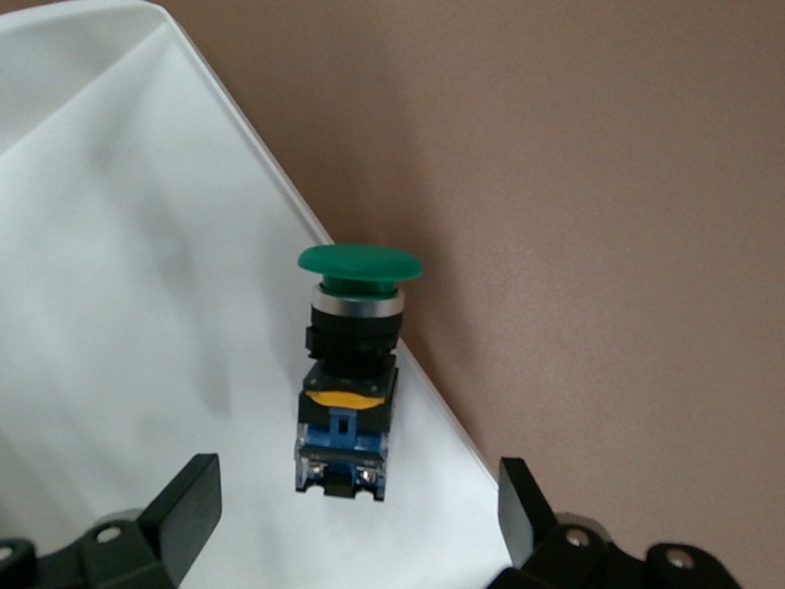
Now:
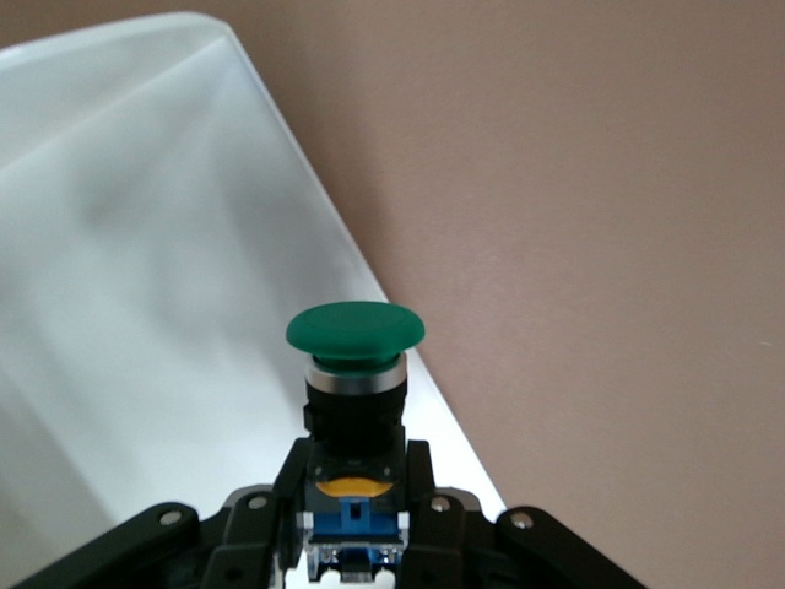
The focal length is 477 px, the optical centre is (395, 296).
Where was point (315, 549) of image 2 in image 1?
moved
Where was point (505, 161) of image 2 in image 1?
[537, 145]
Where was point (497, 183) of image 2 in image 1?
[529, 170]
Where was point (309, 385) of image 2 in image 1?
moved
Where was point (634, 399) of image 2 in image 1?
[710, 409]
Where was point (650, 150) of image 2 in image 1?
[706, 118]
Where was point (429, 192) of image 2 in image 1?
[454, 185]
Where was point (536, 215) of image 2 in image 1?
[576, 202]
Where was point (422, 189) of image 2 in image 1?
[445, 183]
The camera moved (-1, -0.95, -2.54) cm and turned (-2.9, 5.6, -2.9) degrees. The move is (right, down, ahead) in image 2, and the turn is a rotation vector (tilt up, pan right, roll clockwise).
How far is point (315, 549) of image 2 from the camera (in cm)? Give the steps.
Match in image 1: it moved, so can't triangulate
Depth ≈ 12.2 cm
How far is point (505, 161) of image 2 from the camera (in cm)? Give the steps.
Match in image 1: (537, 145)
Lens distortion: small
Without the rotation = (537, 145) rotated by (2.9, -5.6, 2.9) degrees = (497, 128)
Shift in y = 128 - 161 = -33 px
Pixels from centre = 128 - 296 = -168 px
Depth = (focal length * move down - pixels from centre * move ahead) / shift = (477 * (-0.95) - (-168) * (-2.54)) / (-33) = (-453.15 - 426.72) / (-33) = -879.87 / (-33) = 26.7 cm
